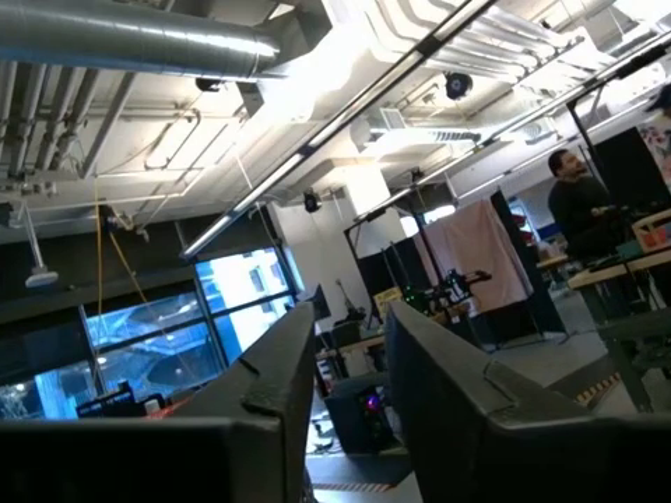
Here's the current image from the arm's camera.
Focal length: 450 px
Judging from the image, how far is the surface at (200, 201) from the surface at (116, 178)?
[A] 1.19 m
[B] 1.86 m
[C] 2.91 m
A
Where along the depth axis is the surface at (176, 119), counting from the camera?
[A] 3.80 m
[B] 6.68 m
A
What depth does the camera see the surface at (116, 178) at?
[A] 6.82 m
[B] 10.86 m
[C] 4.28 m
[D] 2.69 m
C
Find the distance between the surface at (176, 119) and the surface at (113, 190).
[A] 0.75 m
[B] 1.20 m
B
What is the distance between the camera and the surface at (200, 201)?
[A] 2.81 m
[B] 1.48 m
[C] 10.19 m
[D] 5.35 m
D
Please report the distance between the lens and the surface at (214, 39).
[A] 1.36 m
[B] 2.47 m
B
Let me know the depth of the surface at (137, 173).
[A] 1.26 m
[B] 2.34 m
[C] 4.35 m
C
